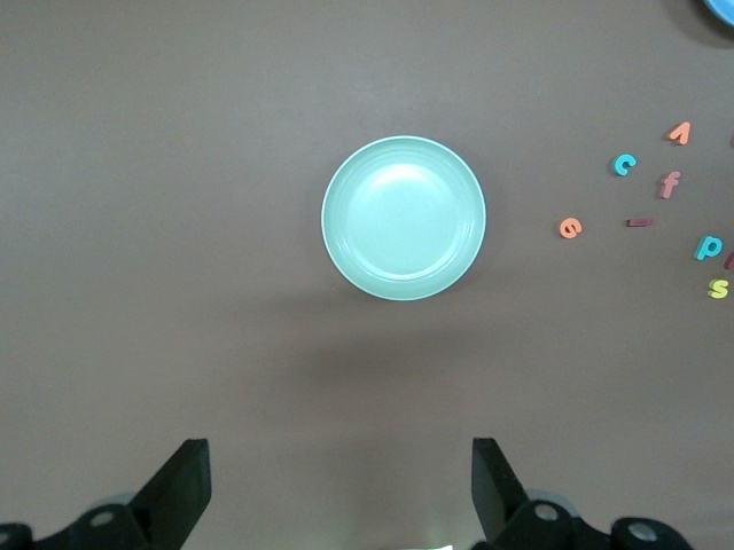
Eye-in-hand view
**Question:** From where this photo was taken, how far away is point (579, 126)?
**Answer:** 53.5cm.

**Question:** Let me know the depth of point (439, 417).
**Answer:** 61.4cm.

**Question:** Next, the distance between point (632, 454) and point (579, 126).
**Answer:** 45.9cm.

**Question:** How far is point (368, 182) from where the picture was taken?
**Answer:** 54.2cm.

**Question:** What's the depth to point (345, 469)?
**Answer:** 63.1cm.

**Question:** I'd like the distance from the camera to point (701, 511).
**Answer:** 64.4cm.

**Question:** How much is the distance from point (600, 276) to point (368, 182)?
**Answer:** 32.3cm.

